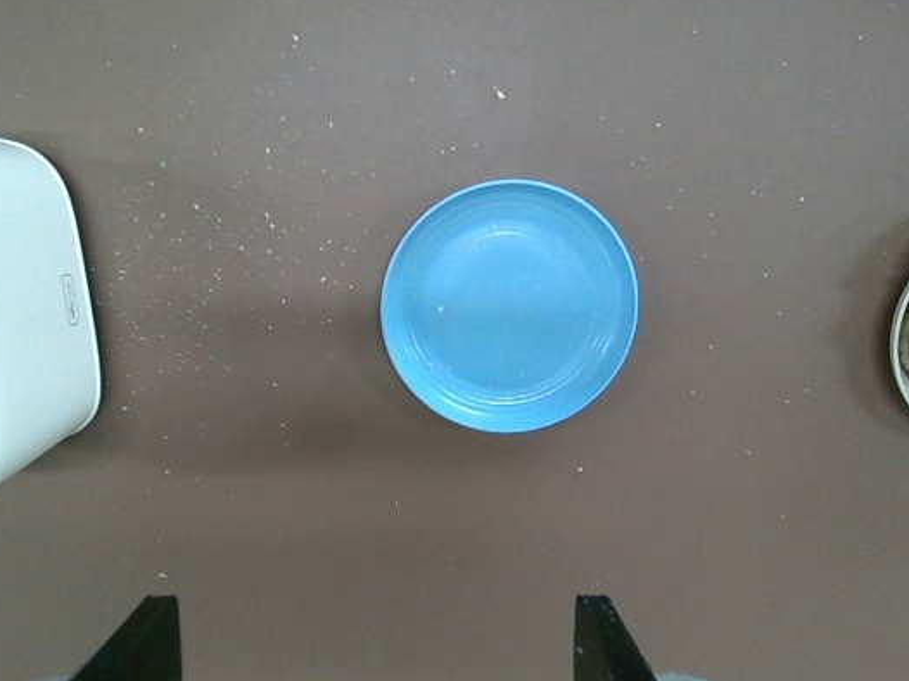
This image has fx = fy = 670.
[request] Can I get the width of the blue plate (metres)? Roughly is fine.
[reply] The blue plate is approximately 0.20 meters in width.
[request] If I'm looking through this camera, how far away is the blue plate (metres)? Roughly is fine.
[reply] From the lens, the blue plate is about 0.53 meters away.
